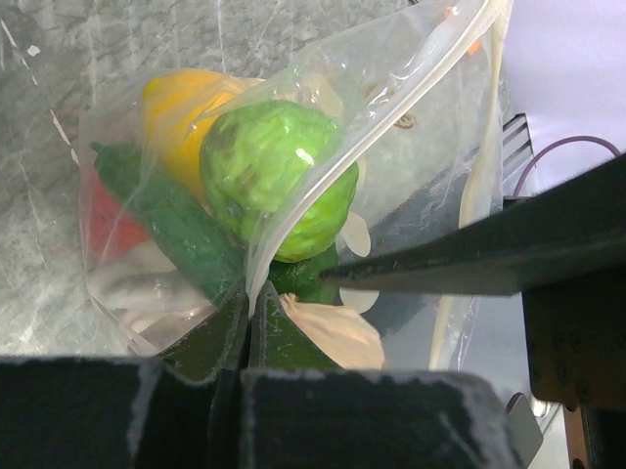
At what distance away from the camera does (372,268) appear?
0.141 metres

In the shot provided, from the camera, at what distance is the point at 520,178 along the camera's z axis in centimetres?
69.3

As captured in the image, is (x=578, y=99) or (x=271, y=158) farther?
(x=578, y=99)

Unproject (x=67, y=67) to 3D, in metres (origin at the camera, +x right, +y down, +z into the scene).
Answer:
(-0.164, -0.112, 0.268)

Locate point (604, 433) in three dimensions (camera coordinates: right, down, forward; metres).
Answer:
(0.091, 0.062, 0.139)

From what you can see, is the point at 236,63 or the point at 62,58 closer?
the point at 62,58

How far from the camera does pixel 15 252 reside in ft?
0.833

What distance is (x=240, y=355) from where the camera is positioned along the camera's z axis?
8.2 cm

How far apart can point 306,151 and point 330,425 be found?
0.450 feet

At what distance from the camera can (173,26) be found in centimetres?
31.4

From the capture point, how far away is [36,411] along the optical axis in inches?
1.17

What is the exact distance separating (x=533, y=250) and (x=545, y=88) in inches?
25.19

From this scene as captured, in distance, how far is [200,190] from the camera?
0.195m

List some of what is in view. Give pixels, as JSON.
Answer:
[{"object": "zipper", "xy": [476, 187]}]

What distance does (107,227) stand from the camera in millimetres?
280

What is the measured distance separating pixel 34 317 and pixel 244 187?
197 millimetres

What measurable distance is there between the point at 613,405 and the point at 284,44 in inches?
14.05

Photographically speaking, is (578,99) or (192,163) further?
(578,99)
